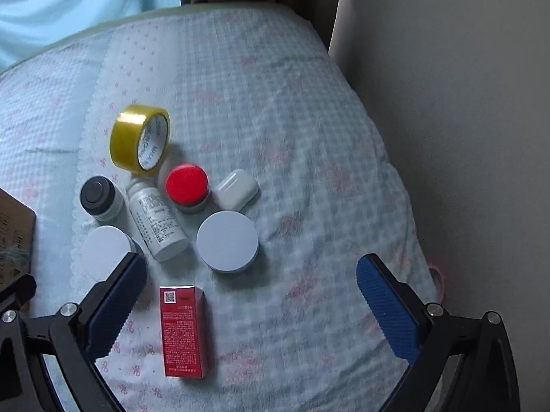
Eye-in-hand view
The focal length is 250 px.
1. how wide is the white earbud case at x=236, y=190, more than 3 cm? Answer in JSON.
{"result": true}
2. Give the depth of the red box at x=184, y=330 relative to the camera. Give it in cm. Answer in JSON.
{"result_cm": 21.7}
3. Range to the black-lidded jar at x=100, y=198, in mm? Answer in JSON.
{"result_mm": 273}
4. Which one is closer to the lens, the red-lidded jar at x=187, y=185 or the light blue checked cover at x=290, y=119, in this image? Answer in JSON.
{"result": "red-lidded jar"}
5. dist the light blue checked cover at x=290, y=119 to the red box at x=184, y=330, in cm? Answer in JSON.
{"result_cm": 32.5}
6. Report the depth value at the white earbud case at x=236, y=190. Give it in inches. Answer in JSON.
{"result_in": 12.3}
